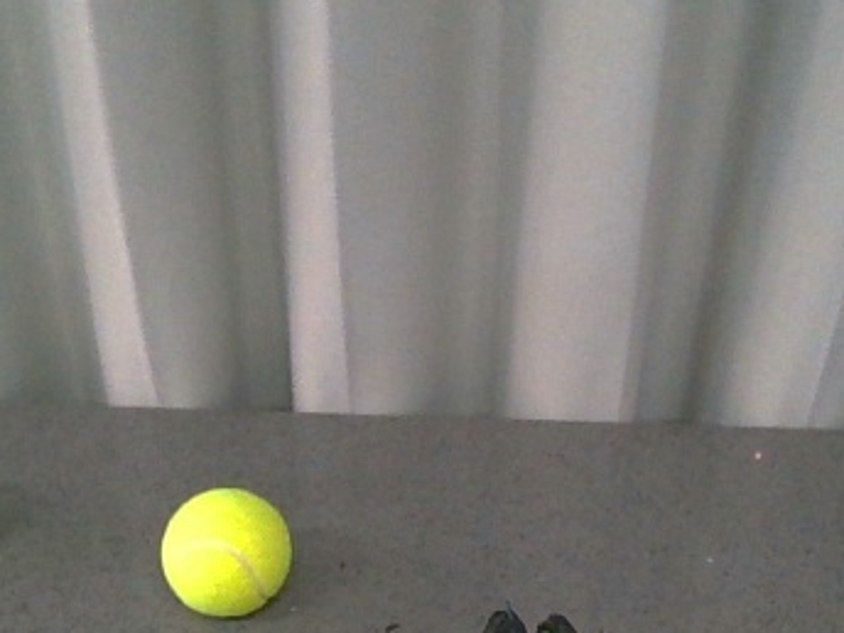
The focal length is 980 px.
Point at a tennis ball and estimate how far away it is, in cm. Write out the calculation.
Location: (226, 538)
Edge pixels: (226, 489), (226, 617)
Apparent size = 617 - 489 = 128 px
Physical size ≈ 6.6 cm
Depth = focal length × physical size / apparent size = 980 × 6.6 / 128 = 50.5 cm
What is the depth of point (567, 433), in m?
0.710
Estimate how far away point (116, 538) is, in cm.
58.4
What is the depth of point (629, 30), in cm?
58.3
